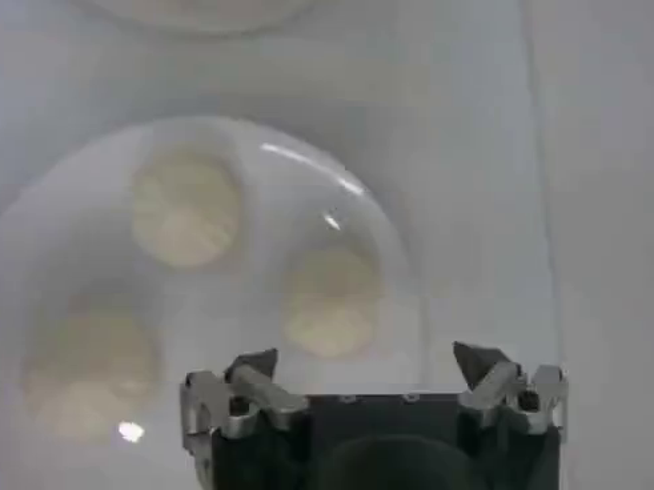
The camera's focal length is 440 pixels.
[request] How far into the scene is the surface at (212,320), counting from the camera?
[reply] about 32.9 cm
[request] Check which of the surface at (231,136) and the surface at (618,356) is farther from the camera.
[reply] the surface at (618,356)
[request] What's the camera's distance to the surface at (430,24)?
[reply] about 41.3 cm
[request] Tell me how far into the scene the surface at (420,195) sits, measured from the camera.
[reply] about 39.2 cm
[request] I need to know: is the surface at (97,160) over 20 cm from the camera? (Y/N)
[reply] Y
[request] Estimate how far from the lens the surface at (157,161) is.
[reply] about 31.5 cm
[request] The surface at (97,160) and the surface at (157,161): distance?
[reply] about 3.8 cm
